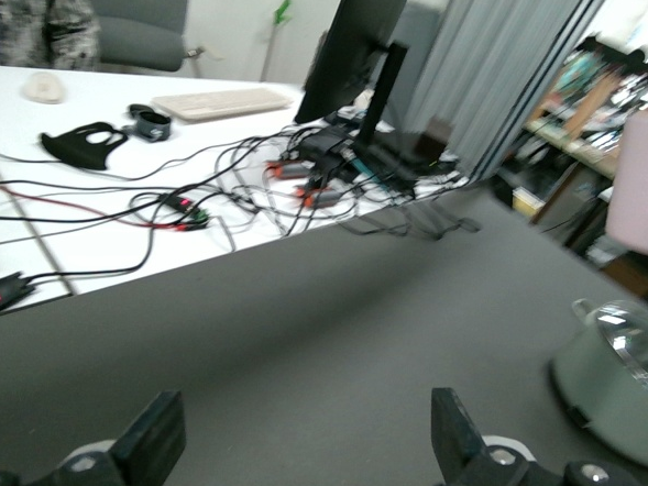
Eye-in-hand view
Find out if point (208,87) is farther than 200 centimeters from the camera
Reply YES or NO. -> NO.
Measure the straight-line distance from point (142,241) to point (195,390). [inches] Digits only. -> 10.9
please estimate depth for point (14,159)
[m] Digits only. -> 0.711
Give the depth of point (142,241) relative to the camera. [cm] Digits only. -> 66.3
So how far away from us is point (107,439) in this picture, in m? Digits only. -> 0.420
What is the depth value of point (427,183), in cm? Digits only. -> 121.8
